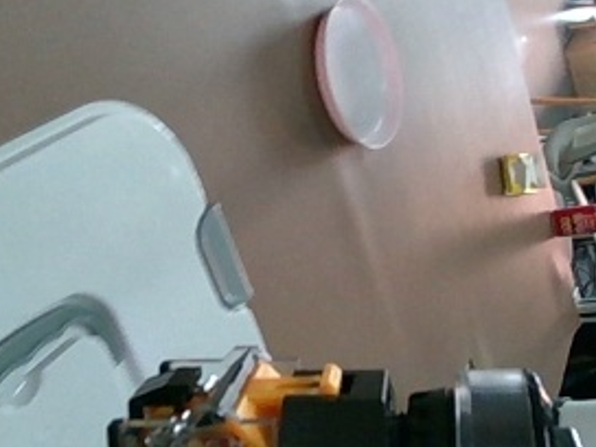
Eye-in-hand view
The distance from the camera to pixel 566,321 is 1696 millimetres.
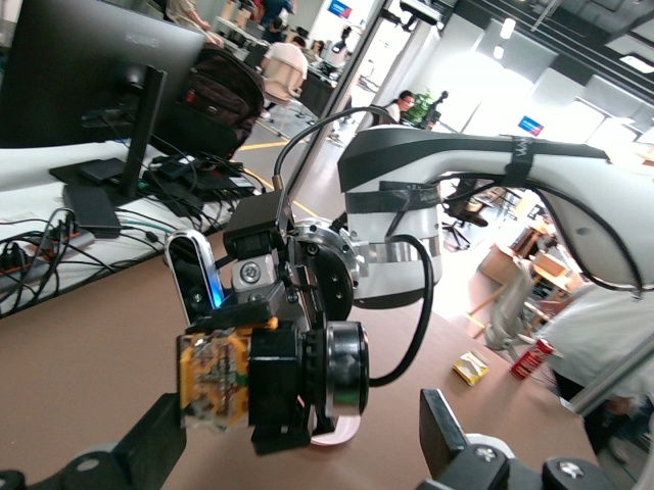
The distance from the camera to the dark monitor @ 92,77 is 822 millimetres.
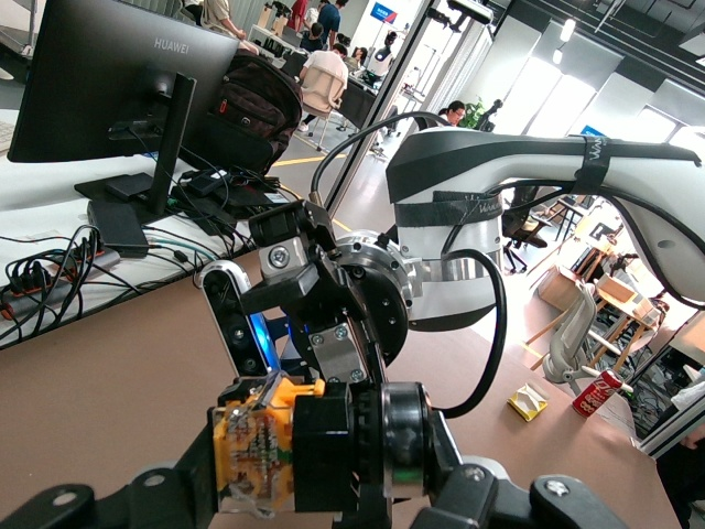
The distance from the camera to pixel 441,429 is 139 millimetres.
